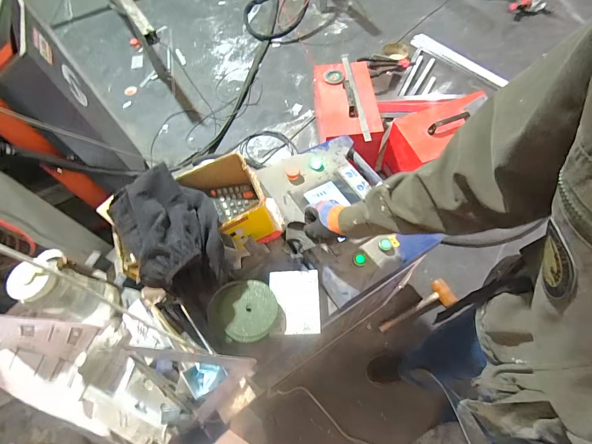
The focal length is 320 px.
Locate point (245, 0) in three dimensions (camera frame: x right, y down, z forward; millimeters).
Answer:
(-335, -1472, 2159)

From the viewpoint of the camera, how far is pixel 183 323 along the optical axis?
61.4 cm

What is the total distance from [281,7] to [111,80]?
51.85 inches

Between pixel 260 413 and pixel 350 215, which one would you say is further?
pixel 260 413

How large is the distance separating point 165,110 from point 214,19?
0.790 m

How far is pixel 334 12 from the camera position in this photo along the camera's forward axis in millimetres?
2172

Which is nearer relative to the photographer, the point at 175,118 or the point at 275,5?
the point at 175,118

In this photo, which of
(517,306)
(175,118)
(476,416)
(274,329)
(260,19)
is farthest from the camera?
(260,19)

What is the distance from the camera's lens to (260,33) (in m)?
2.013

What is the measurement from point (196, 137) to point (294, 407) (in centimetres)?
136.8

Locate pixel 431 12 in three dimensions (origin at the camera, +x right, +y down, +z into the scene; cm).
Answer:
(91.1, -140.6, 213.8)

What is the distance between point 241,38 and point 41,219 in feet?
5.333

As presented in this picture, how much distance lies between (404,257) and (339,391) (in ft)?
2.310

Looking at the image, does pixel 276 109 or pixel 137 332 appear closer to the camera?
pixel 137 332

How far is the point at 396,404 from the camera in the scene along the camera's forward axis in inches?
44.79

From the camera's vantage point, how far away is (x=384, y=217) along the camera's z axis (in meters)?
0.526

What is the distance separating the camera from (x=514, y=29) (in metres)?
2.002

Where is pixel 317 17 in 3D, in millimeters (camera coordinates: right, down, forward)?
(145, -1366, 2150)

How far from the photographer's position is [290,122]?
176.2 centimetres

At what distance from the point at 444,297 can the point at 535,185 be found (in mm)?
1056

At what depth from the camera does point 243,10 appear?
2172 millimetres

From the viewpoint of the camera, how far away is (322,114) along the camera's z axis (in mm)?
1322

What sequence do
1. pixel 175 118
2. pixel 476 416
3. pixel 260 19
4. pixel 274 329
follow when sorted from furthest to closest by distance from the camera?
pixel 260 19 > pixel 175 118 > pixel 274 329 > pixel 476 416
